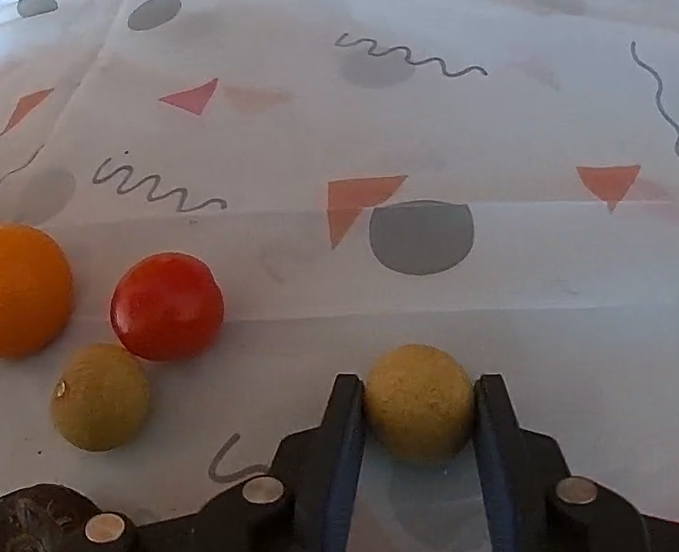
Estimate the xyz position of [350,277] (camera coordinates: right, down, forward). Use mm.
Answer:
(3, 0, 147)

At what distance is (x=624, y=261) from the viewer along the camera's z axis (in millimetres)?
138

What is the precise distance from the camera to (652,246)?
13.8 cm

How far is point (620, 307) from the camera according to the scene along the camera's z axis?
13.0cm

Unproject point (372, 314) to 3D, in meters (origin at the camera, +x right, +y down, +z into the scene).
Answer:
(0.009, 0.010, 0.140)

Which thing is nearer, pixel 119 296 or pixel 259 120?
pixel 119 296

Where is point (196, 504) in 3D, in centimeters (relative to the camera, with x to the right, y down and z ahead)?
(-3.6, 5.6, 11.8)

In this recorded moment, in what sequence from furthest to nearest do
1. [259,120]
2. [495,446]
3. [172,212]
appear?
[259,120], [172,212], [495,446]

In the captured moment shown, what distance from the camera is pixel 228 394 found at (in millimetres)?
133

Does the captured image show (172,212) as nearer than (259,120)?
Yes

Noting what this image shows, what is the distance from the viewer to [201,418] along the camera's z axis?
130mm

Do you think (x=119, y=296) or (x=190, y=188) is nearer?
(x=119, y=296)

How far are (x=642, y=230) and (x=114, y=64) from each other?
24.0cm

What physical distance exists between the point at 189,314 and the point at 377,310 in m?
0.050

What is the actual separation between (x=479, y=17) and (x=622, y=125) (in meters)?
0.081

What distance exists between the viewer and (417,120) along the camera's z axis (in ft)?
0.599

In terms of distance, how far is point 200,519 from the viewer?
2.76 inches

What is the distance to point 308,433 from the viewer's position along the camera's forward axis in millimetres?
96

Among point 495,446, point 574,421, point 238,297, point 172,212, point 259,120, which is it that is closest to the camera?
point 495,446

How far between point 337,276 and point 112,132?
0.124 metres

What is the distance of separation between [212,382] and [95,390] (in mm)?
32

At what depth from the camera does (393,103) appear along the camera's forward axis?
18.9 cm

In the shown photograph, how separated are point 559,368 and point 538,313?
17 millimetres
